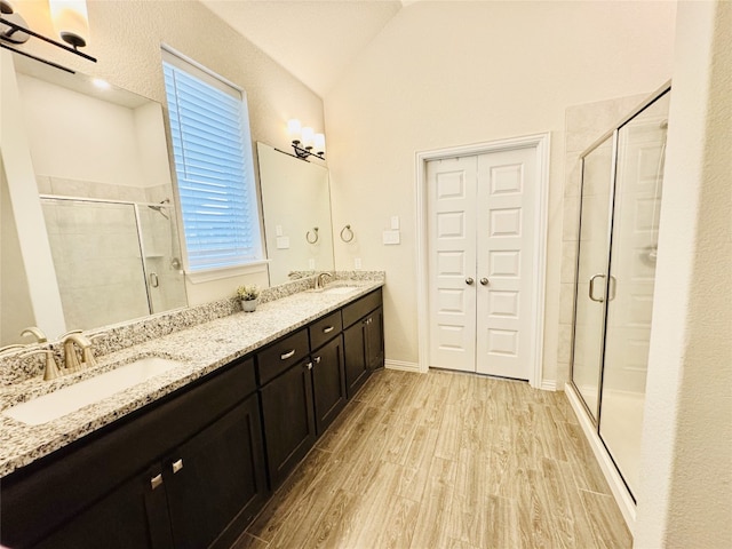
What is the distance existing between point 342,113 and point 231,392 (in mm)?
2645

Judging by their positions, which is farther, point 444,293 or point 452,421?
point 444,293

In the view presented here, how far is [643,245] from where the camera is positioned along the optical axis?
79.1 inches

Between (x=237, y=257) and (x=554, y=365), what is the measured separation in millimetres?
2665

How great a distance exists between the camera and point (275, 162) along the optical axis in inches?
94.1

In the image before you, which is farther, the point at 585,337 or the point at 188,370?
the point at 585,337

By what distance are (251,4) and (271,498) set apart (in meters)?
2.89

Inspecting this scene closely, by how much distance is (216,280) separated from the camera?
1.90m

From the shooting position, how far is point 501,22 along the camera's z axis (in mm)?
2301

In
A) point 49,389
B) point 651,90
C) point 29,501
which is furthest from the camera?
point 651,90

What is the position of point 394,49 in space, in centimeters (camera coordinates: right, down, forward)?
(25, -197, 263)

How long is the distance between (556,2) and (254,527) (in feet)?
12.3

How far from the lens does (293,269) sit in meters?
2.60

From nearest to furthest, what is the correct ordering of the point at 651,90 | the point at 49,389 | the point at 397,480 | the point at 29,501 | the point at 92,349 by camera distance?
the point at 29,501, the point at 49,389, the point at 92,349, the point at 397,480, the point at 651,90

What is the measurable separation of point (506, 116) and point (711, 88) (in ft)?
6.20

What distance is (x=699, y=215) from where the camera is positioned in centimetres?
74

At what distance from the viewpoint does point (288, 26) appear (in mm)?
2162

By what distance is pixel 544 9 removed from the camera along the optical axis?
2.19 meters

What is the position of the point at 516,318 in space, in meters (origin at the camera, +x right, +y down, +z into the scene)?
(1.32, 0.39, 2.65)

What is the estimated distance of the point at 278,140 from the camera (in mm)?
2439

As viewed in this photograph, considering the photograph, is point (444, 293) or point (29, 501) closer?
point (29, 501)

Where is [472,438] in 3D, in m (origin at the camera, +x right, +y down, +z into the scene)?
(0.71, 1.09, 1.99)

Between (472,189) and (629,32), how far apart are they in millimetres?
1371
